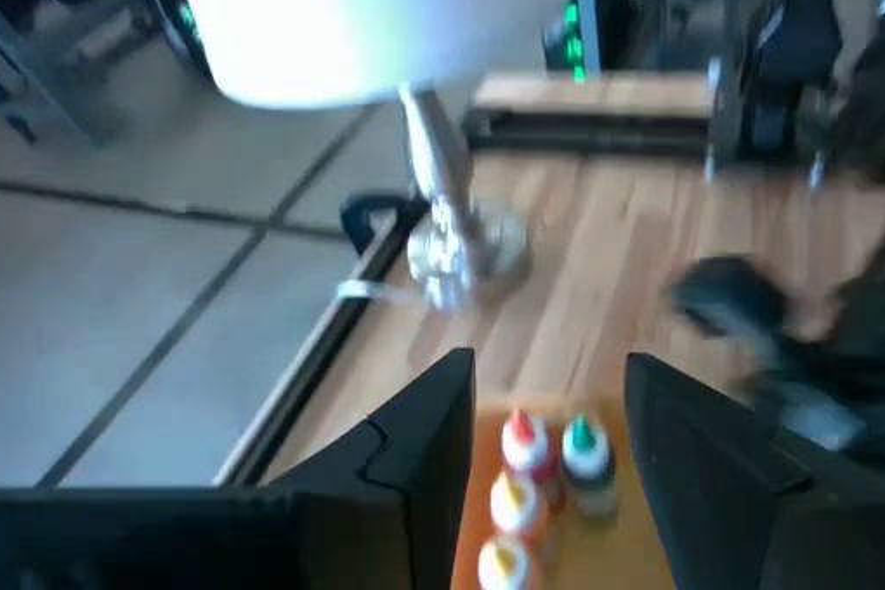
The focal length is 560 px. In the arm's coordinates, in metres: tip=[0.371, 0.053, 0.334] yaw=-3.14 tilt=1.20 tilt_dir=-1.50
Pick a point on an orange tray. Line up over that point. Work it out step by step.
Orange tray: pixel (611, 556)
Spot straight below the gripper: below the image
Gap right in the image ≈ 0.006 m
Gap up in the image ≈ 0.093 m
Image right, in the arm's axes = (cos(yaw), sin(yaw)) = (cos(-3.14), sin(-3.14)) = (-1.000, -0.002)
Image up, in the arm's axes = (-sin(yaw), cos(yaw)) = (0.002, -1.000)
Move = gap right × image right + gap up × image up = 0.006 × (-1.000, -0.002) + 0.093 × (0.002, -1.000) = (-0.006, -0.093) m
New position = tip + move = (0.371, 0.053) + (-0.006, -0.093) = (0.365, -0.040) m
Distance to move = √((-0.006)² + (-0.093)²) = 0.093 m
Lined up before the move (within 0.02 m)? 0.093 ≥ 0.02, so no
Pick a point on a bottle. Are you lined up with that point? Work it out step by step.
Bottle: pixel (587, 453)
Spot straight below the gripper: below the image
Gap right in the image ≈ -0.001 m
Gap up in the image ≈ 0.116 m
Image right, in the arm's axes = (cos(yaw), sin(yaw)) = (cos(-3.14), sin(-3.14)) = (-1.000, -0.002)
Image up, in the arm's axes = (-sin(yaw), cos(yaw)) = (0.002, -1.000)
Move = gap right × image right + gap up × image up = -0.001 × (-1.000, -0.002) + 0.116 × (0.002, -1.000) = (0.001, -0.116) m
New position = tip + move = (0.371, 0.053) + (0.001, -0.116) = (0.372, -0.063) m
Distance to move = √(0.001² + (-0.116)²) = 0.116 m
Lined up (within 0.02 m)? 0.116 ≥ 0.02, so no
